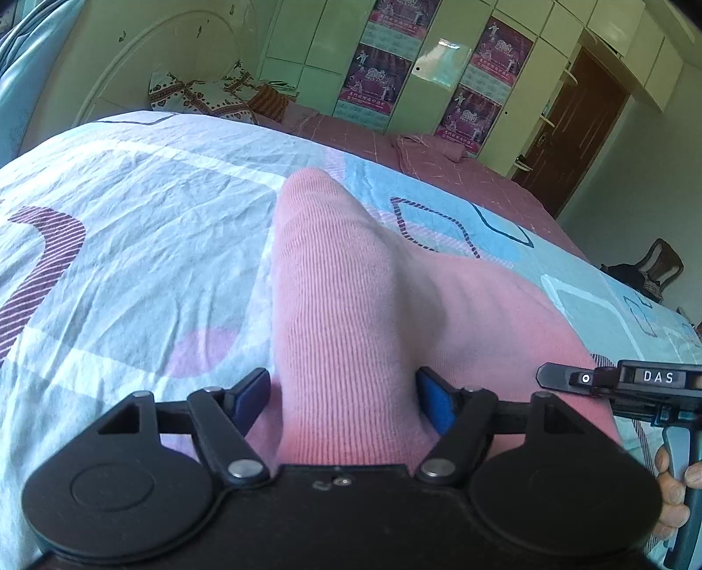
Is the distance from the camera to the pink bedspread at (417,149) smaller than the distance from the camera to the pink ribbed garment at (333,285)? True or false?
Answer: false
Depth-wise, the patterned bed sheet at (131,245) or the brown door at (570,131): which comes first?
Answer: the patterned bed sheet
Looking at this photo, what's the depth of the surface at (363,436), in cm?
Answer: 10.1 cm
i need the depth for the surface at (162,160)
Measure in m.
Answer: 0.246 m
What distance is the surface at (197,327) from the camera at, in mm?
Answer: 155 mm
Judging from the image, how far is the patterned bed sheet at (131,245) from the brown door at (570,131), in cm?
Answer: 360.4 cm
